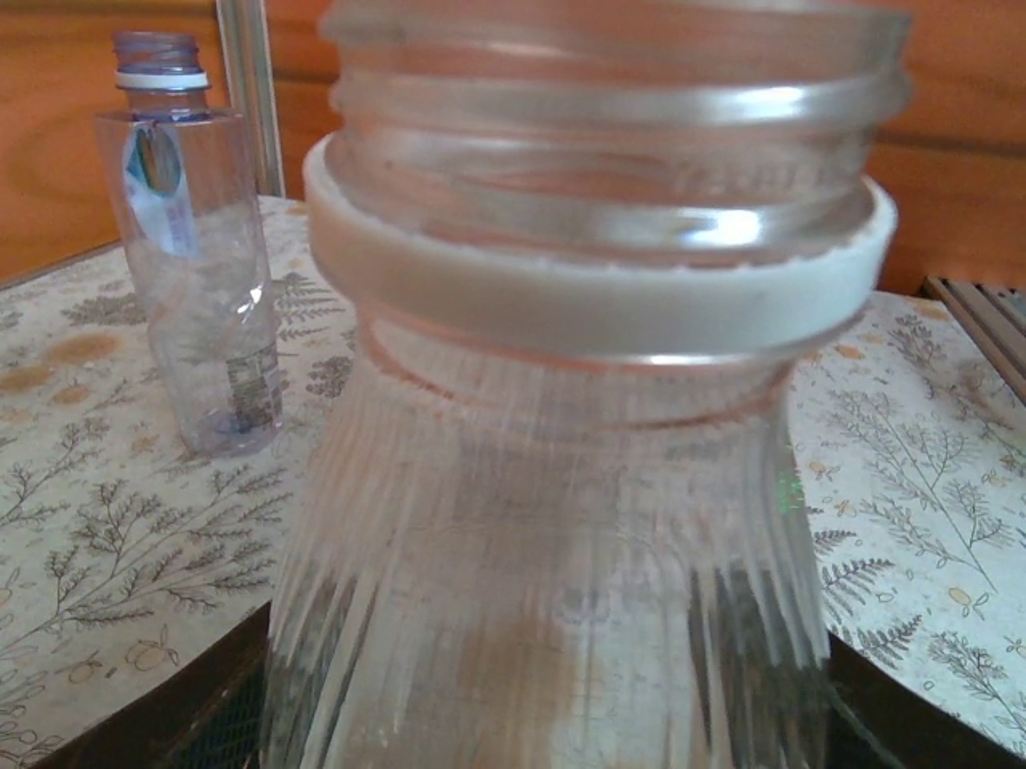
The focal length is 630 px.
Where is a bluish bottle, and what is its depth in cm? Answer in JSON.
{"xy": [180, 241], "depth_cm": 25.1}
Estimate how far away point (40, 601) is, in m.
0.228
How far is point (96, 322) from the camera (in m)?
0.416
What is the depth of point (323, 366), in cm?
38.8
